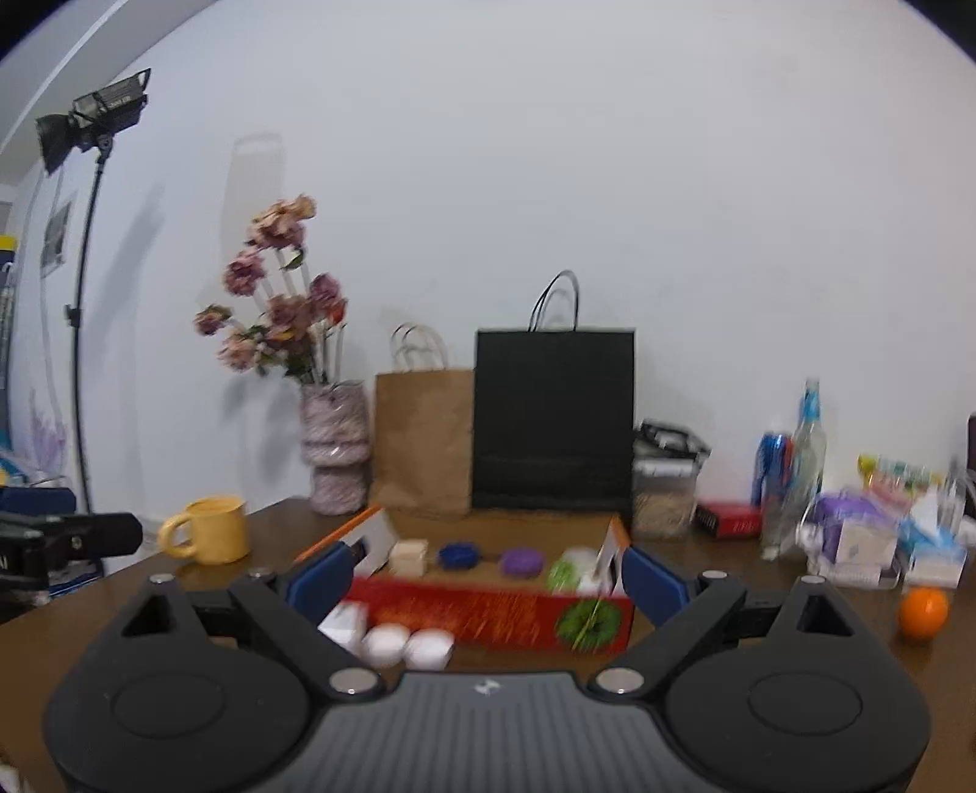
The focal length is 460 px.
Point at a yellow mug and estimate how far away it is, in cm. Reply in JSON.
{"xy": [218, 527], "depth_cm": 54.4}
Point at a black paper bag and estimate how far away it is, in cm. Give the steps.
Position in the image: (554, 394)
Endpoints: (473, 421), (632, 426)
Size in pixels = sqrt((632 - 473)^2 + (426 - 421)^2) = 159 px
True size: about 24.8 cm
Depth = focal length * true size / size in pixels = 460 * 24.8 / 159 = 71.7 cm
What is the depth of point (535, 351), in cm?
68.7
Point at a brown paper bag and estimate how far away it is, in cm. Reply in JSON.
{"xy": [425, 411], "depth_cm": 79.0}
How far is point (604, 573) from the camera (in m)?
0.519
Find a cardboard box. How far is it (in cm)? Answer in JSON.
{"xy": [482, 607], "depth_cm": 38.3}
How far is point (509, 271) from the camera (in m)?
0.782
